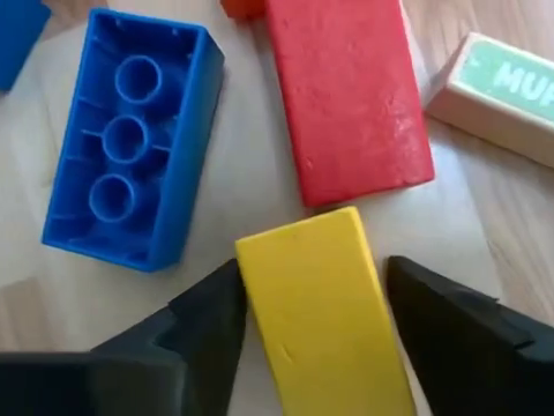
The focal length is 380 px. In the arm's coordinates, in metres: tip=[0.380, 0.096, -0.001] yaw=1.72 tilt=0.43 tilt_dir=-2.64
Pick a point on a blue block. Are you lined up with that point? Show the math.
Blue block: pixel (150, 75)
Spot straight below the gripper: (324, 274)
Gap right in the picture ≈ -0.045 m
Gap up in the picture ≈ 0.053 m
Picture right, in the arm's axes = (cos(yaw), sin(yaw)) = (cos(1.72), sin(1.72)) = (-0.149, 0.989)
Picture up, in the arm's axes = (-sin(yaw), cos(yaw)) = (-0.989, -0.149)
Move = gap right * picture right + gap up * picture up = -0.045 * (-0.149, 0.989) + 0.053 * (-0.989, -0.149) = (-0.046, -0.052) m
Goal = tip + move = (0.380, 0.096) + (-0.046, -0.052) = (0.334, 0.044) m
Length of the move = sqrt((-0.046)^2 + (-0.052)^2) = 0.069 m
Lined up (within 0.02 m)? 0.069 >= 0.02, so no
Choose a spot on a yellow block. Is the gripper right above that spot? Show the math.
Yellow block: pixel (309, 275)
Spot straight below the gripper: (324, 274)
Gap right in the picture ≈ -0.002 m
Gap up in the picture ≈ 0.003 m
Picture right, in the arm's axes = (cos(yaw), sin(yaw)) = (cos(1.72), sin(1.72)) = (-0.149, 0.989)
Picture up, in the arm's axes = (-sin(yaw), cos(yaw)) = (-0.989, -0.149)
Move = gap right * picture right + gap up * picture up = -0.002 * (-0.149, 0.989) + 0.003 * (-0.989, -0.149) = (-0.003, -0.002) m
Goal = tip + move = (0.380, 0.096) + (-0.003, -0.002) = (0.377, 0.094) m
Length of the move = sqrt((-0.003)^2 + (-0.002)^2) = 0.004 m
Lined up (within 0.02 m)? 0.004 < 0.02, so yes
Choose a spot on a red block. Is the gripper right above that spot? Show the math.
Red block: pixel (341, 42)
Spot straight below the gripper: (324, 274)
Gap right in the picture ≈ 0.006 m
Gap up in the picture ≈ 0.054 m
Picture right, in the arm's axes = (cos(yaw), sin(yaw)) = (cos(1.72), sin(1.72)) = (-0.149, 0.989)
Picture up, in the arm's axes = (-sin(yaw), cos(yaw)) = (-0.989, -0.149)
Move = gap right * picture right + gap up * picture up = 0.006 * (-0.149, 0.989) + 0.054 * (-0.989, -0.149) = (-0.054, -0.002) m
Goal = tip + move = (0.380, 0.096) + (-0.054, -0.002) = (0.326, 0.094) m
Length of the move = sqrt((-0.054)^2 + (-0.002)^2) = 0.054 m
Lined up (within 0.02 m)? 0.054 >= 0.02, so no
